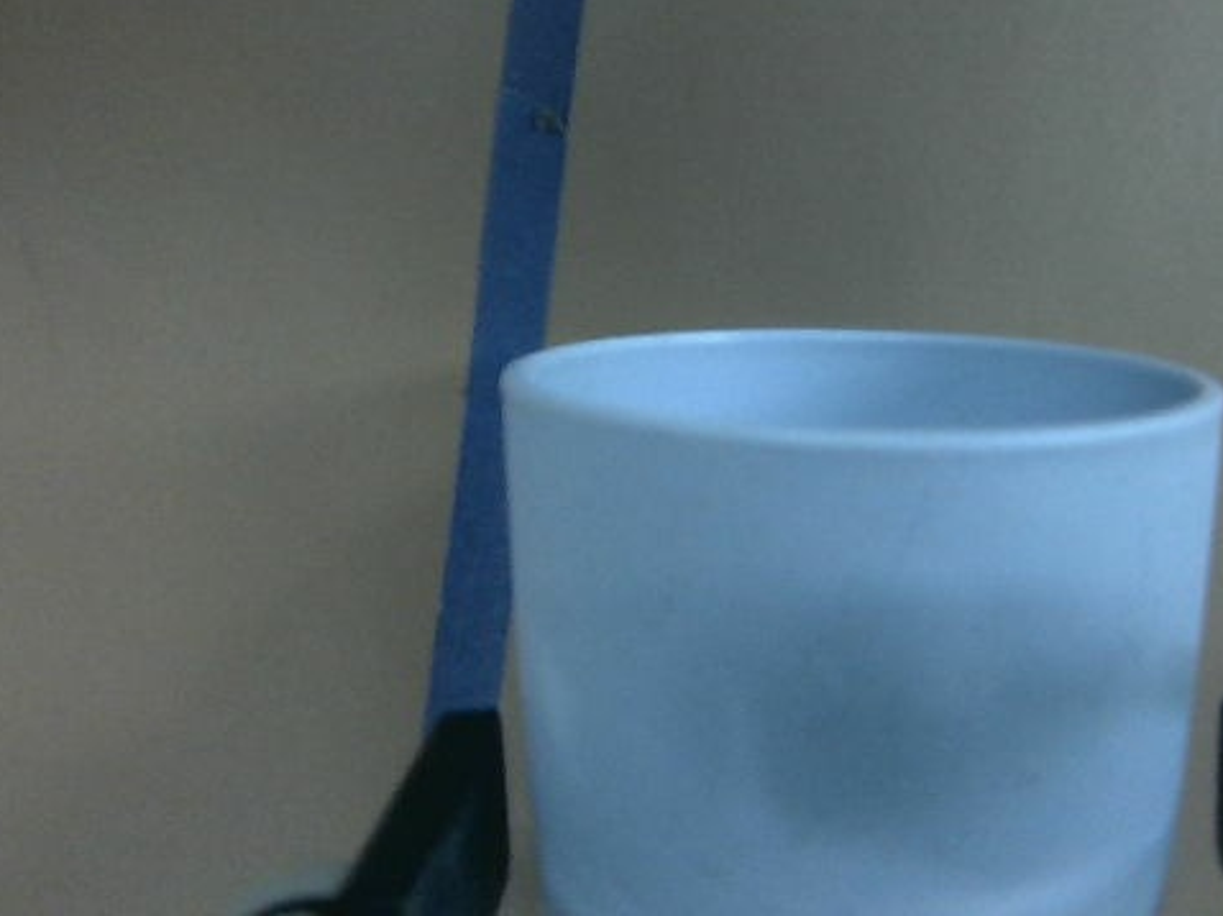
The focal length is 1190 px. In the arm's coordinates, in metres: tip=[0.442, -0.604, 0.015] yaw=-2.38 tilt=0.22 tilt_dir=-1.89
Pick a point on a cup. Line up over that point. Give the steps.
Cup: pixel (858, 589)
Going straight down, the gripper lands at: (853, 734)
Offset right in the image ≈ -0.007 m
Offset up in the image ≈ 0.027 m
Image right, in the arm's axes = (cos(yaw), sin(yaw)) = (cos(-2.38), sin(-2.38)) = (-0.724, -0.690)
Image up, in the arm's axes = (-sin(yaw), cos(yaw)) = (0.690, -0.724)
Move = offset right × image right + offset up × image up = -0.007 × (-0.724, -0.690) + 0.027 × (0.690, -0.724) = (0.024, -0.015) m
New position = tip + move = (0.442, -0.604) + (0.024, -0.015) = (0.466, -0.619) m
Distance to move = √(0.024² + (-0.015)²) = 0.028 m
Lined up to begin with (within 0.02 m)? 0.028 ≥ 0.02, so no
